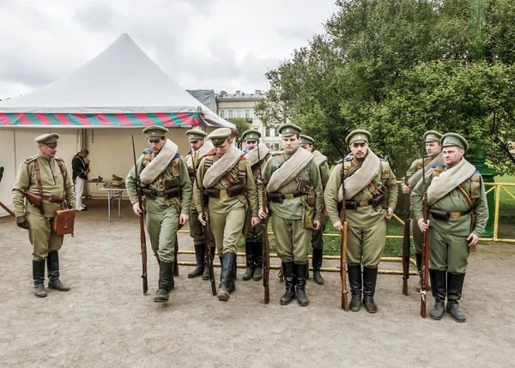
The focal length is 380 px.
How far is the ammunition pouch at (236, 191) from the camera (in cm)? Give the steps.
Edge pixels: (226, 192), (244, 188)
True span ≈ 21.9 cm
Apparent span = √((244 − 226)² + (192 − 188)²) = 18 px
Depth = focal length × true span ÷ apparent span = 380 × 21.9 ÷ 18 = 462.3 cm
